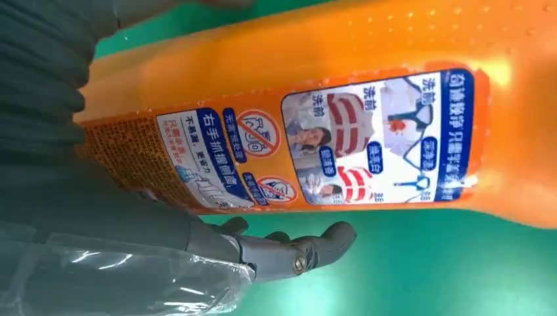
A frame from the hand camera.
Query: What depth does the camera see the point at (405, 68) at?
Result: Depth: 7.4 centimetres.
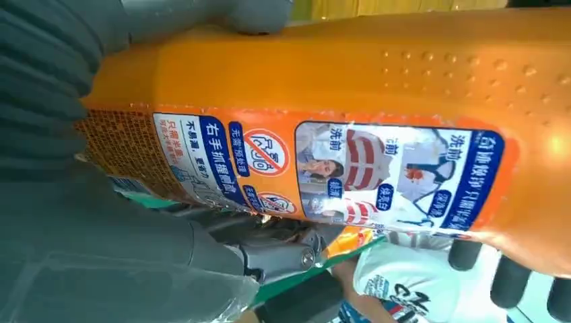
Query: What depth does the camera see the point at (301, 286) at?
Result: Depth: 78.6 centimetres.
